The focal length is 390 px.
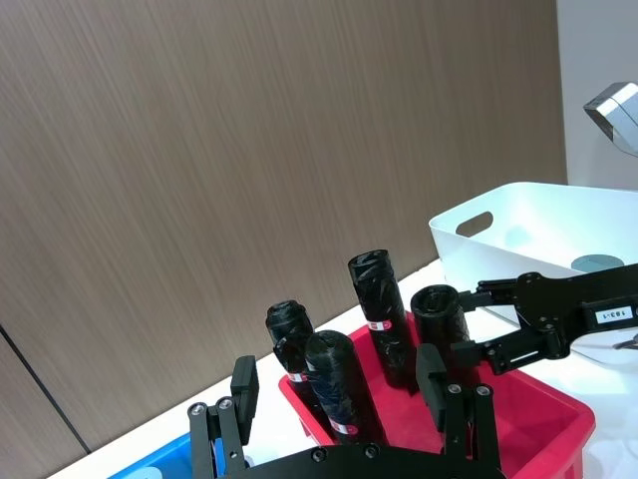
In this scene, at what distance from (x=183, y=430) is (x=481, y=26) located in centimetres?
78.5

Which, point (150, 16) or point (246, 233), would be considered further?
point (246, 233)

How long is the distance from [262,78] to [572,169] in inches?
27.35

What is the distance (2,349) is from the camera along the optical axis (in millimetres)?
449

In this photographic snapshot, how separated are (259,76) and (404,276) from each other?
0.408 m

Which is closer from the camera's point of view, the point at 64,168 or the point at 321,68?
the point at 64,168

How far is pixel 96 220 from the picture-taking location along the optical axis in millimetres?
469

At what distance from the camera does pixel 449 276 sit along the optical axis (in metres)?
0.599

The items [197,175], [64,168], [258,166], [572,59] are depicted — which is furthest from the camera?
[572,59]

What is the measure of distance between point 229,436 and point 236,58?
1.573 feet

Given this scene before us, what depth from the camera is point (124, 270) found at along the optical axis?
49.3 cm

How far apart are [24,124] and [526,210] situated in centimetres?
70.1

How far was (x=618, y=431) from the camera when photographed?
344mm

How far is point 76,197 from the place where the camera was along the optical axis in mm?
456

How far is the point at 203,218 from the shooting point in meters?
0.526

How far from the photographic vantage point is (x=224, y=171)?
52.7cm

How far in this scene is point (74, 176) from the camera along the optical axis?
451mm

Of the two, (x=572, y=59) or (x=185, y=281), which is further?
(x=572, y=59)

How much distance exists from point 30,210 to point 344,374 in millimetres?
396

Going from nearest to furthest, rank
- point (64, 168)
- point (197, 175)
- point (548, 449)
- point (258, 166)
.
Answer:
1. point (548, 449)
2. point (64, 168)
3. point (197, 175)
4. point (258, 166)

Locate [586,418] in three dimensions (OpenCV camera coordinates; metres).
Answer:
(0.196, 0.136, 0.287)

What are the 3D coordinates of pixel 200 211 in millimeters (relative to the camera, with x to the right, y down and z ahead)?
(-160, -31, 522)

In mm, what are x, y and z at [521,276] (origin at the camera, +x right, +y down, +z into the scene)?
(170, 36, 330)
